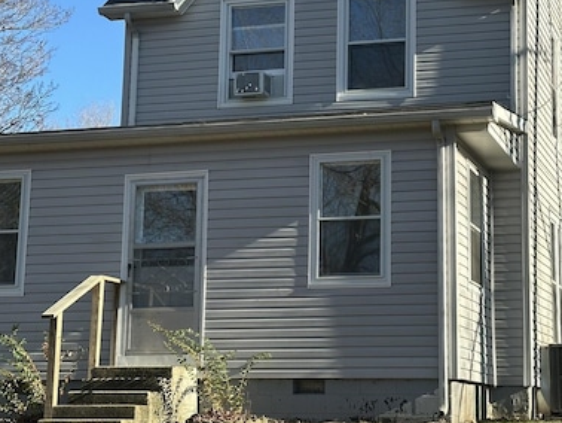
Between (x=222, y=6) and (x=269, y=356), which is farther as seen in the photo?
(x=222, y=6)

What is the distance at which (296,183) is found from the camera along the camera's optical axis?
1374 cm

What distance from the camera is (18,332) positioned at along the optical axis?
14.5 m

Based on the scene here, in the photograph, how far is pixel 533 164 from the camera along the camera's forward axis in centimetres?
1570

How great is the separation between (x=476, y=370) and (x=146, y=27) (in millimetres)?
6941

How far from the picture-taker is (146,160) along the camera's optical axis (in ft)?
47.0

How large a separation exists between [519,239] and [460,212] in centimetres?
202

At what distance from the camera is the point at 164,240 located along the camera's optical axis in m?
14.2

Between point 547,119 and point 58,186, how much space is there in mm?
7540

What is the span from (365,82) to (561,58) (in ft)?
16.2

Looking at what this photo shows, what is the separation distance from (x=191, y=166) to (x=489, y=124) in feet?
12.1

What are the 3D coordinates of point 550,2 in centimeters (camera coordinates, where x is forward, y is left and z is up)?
(1796, -426, 329)

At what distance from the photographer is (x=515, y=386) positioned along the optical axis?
1523 centimetres

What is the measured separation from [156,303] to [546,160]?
6.52m

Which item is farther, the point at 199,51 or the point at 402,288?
the point at 199,51

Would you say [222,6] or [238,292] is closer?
[238,292]

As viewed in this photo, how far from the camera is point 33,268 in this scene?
14.6m

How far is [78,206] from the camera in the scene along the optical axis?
47.6ft

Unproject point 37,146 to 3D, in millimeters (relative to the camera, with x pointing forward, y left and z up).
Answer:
(14529, 3040, 812)

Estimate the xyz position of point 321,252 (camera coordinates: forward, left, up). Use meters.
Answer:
(13.65, -0.48, -0.48)

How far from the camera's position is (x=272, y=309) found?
13.7 m
